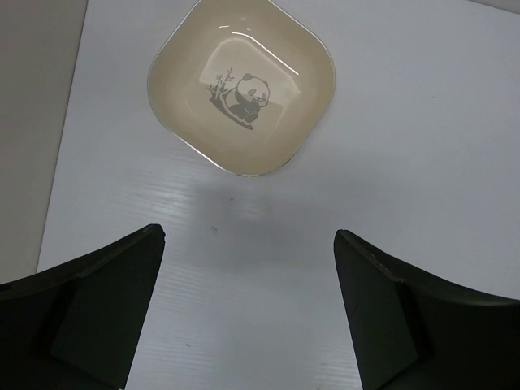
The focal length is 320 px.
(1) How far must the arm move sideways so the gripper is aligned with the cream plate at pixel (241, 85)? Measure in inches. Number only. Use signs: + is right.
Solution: -0.5
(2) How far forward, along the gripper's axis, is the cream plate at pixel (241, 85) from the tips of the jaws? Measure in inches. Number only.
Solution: 7.6
